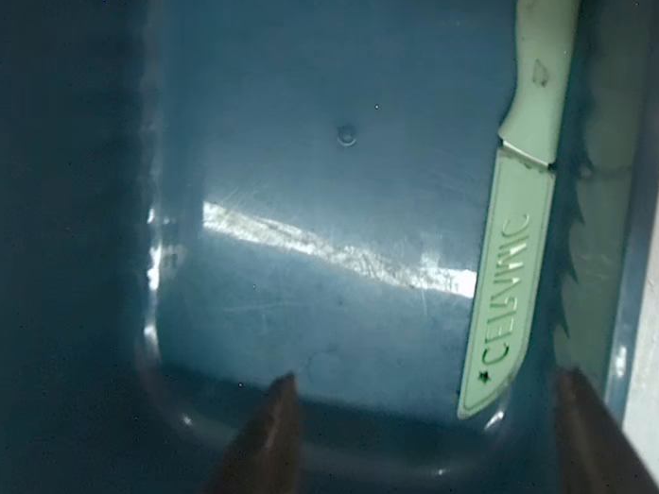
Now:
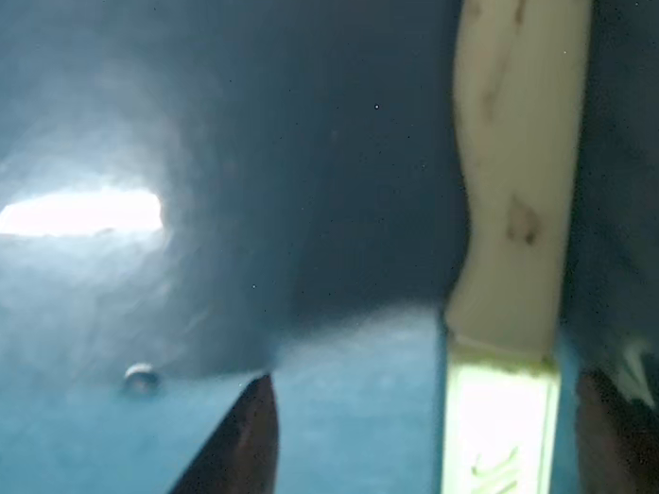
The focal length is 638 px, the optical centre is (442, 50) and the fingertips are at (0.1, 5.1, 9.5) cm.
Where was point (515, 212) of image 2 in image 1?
[537, 68]
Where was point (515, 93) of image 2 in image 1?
[542, 5]
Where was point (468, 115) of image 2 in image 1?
[520, 16]
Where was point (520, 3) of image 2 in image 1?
out of view
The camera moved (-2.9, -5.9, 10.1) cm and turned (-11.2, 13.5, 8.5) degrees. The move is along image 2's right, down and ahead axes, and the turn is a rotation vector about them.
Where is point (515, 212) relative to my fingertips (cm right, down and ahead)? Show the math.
Match in image 1: (537, 68)
Lens distortion: small
Without the rotation = (537, 68) rotated by (11.2, -13.5, -8.5) degrees = (378, -61)
Shift in y = -61 - 212 = -273 px
Pixels from centre = -61 - 50 = -111 px
Depth = (focal length * move down - pixels from centre * move ahead) / shift = (638 * (-5.9) - (-111) * 10.1) / (-273) = (-3764.2 - (-1121.1)) / (-273) = -2643.1 / (-273) = 9.7 cm
Right of the camera ≈ 1.1 cm
Down from the camera ≈ 2.3 cm
From the fingertips = (right, down, depth) - fingertips = (1.1, 2.3, 9.7) - (0.1, 5.1, 9.5) = (1.0, -2.8, 0.2) cm
Is that point where the fingertips would close? no
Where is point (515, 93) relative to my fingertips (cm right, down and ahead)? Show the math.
Match in image 1: (542, 5)
Lens distortion: small
Without the rotation = (542, 5) rotated by (11.2, -13.5, -8.5) degrees = (374, -127)
Shift in y = -127 - 93 = -220 px
Pixels from centre = -127 - 50 = -177 px
Depth = (focal length * move down - pixels from centre * move ahead) / shift = (638 * (-5.9) - (-177) * 10.1) / (-220) = (-3764.2 - (-1787.7)) / (-220) = -1976.5 / (-220) = 9.0 cm
Right of the camera = (x - centre x) * depth / focal length = (515 - 442) * 9.0 / 638 = 1.0 cm
Down from the camera = (y - centre y) * depth / focal length = (93 - 50) * 9.0 / 638 = 0.6 cm
From the fingertips = (right, down, depth) - fingertips = (1.0, 0.6, 9.0) - (0.1, 5.1, 9.5) = (0.9, -4.5, -0.5) cm
Is that point where the fingertips would close? no
